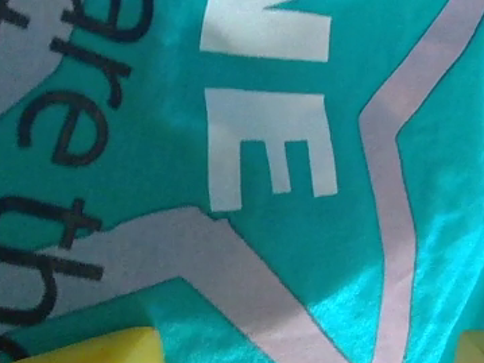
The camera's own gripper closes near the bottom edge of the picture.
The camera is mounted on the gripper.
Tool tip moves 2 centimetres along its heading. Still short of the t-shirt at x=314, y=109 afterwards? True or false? True.
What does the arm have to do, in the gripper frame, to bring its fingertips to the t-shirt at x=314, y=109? Right by 0.1 centimetres, up by 3.0 centimetres, forward by 4.2 centimetres.
